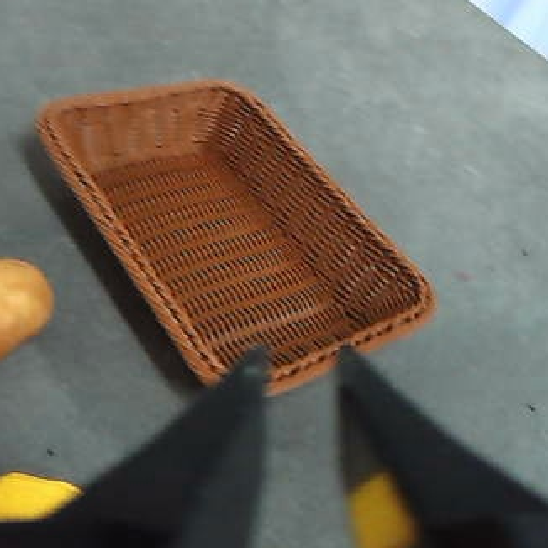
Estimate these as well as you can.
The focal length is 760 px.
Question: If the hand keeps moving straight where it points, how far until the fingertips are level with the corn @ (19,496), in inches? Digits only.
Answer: 8

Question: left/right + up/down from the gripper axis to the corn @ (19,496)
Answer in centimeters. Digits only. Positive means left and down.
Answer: [14, 20]

